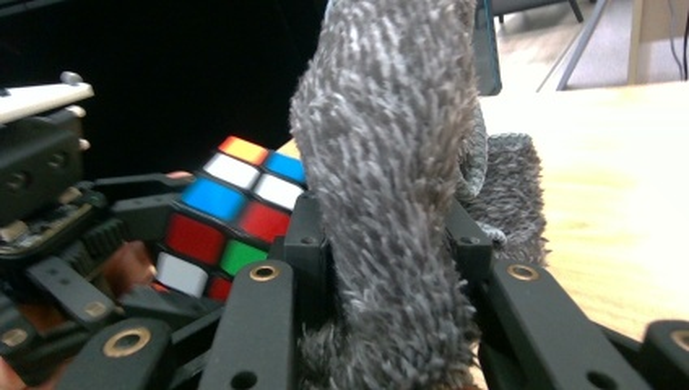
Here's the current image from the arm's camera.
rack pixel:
Can't see any rack.
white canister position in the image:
Can't see any white canister.
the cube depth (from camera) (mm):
143
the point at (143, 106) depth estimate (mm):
915
